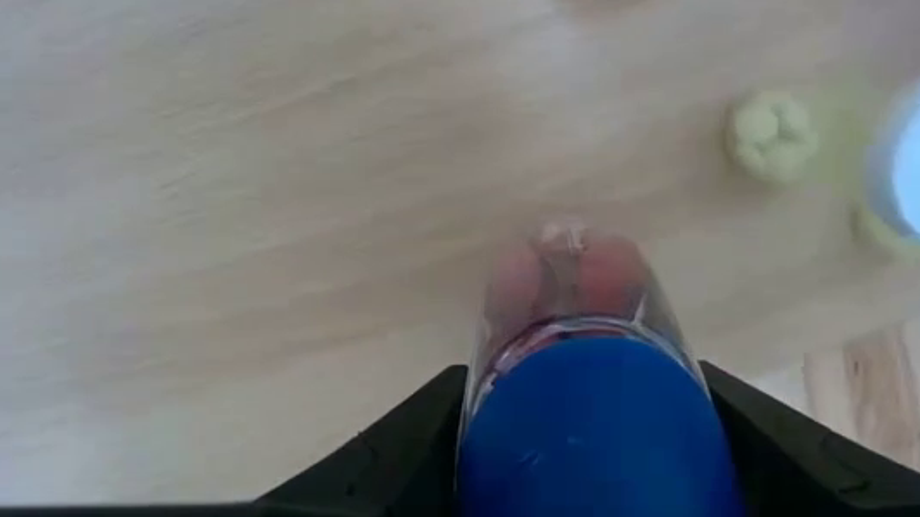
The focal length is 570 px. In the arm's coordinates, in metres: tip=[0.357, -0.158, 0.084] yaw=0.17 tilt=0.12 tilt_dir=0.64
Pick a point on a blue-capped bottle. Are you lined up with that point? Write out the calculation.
Blue-capped bottle: at (588, 410)
Where the gripper would land: (573, 387)
Error right in the image ≈ -0.006 m (measured in the arm's xy plane; from this camera angle, the point appears right of the landing spot)
Error up in the image ≈ 0.015 m (measured in the arm's xy plane; from this camera angle, the point appears below the landing spot)
Image right, in the arm's axes = (cos(yaw), sin(yaw)) = (cos(0.17), sin(0.17)) = (0.986, 0.169)
Image up, in the arm's axes = (-sin(yaw), cos(yaw)) = (-0.169, 0.986)
Move = error right × image right + error up × image up = -0.006 × (0.986, 0.169) + 0.015 × (-0.169, 0.986) = (-0.008, 0.014) m
Target = tip + move = (0.357, -0.158) + (-0.008, 0.014) = (0.349, -0.144) m
Distance to move = √((-0.008)² + 0.014²) = 0.016 m
Lined up (within 0.02 m)? 0.016 < 0.02, so yes
